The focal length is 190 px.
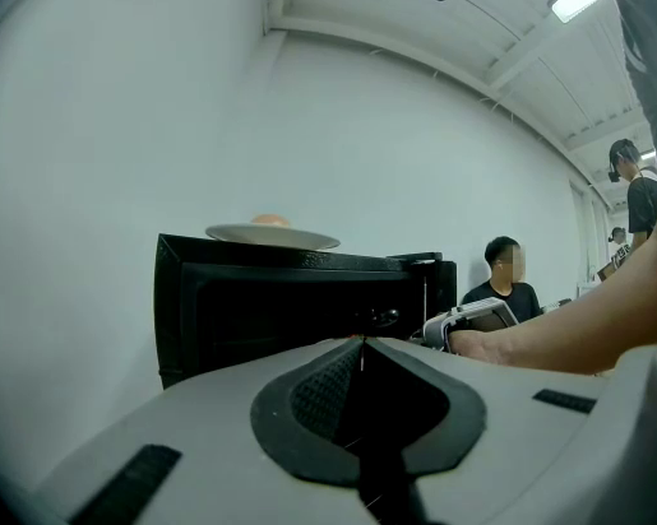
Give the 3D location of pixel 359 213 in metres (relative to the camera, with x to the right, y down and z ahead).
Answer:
(0.155, -0.254, 0.962)

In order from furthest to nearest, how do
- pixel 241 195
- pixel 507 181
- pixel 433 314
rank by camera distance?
pixel 507 181
pixel 241 195
pixel 433 314

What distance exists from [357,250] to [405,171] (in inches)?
21.83

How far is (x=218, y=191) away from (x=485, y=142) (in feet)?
6.22

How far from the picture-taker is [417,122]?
0.99m

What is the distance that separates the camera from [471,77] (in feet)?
2.85

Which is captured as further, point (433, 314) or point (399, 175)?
point (399, 175)

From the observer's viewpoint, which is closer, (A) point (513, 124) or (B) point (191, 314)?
(B) point (191, 314)

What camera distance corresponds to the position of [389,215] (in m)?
0.98

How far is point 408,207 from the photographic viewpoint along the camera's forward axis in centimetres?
98.9

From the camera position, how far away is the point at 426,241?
1.00 metres

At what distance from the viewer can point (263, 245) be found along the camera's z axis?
7.19 inches

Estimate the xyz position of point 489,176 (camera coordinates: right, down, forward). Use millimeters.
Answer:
(1194, -637, 1053)

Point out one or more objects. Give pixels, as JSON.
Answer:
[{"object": "fridge", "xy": [285, 302]}]

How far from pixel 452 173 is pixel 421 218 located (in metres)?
0.43

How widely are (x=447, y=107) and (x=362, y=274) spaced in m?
1.65

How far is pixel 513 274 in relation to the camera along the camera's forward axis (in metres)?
0.78

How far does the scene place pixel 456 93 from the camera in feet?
3.38
